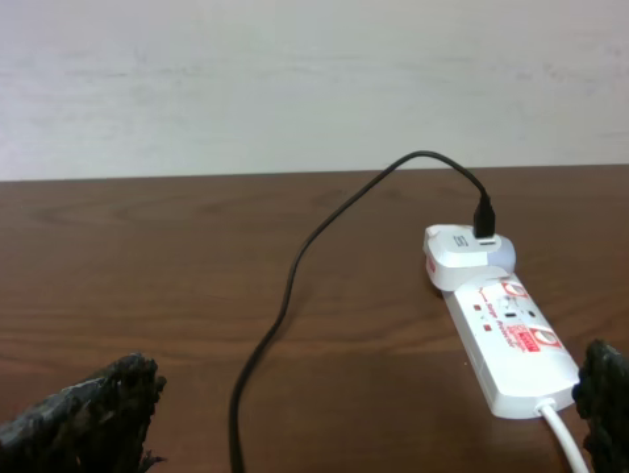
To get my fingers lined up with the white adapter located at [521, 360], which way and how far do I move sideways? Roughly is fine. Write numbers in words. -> Right: one hundred ten millimetres.
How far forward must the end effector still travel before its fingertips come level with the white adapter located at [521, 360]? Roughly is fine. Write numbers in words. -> One hundred fifty-two millimetres.
